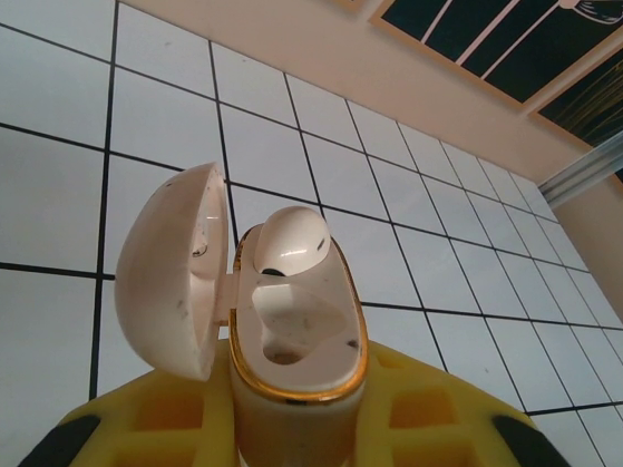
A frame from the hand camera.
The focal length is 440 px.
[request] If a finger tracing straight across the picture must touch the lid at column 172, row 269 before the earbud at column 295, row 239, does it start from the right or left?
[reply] left
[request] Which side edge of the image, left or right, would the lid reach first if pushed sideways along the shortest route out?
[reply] left
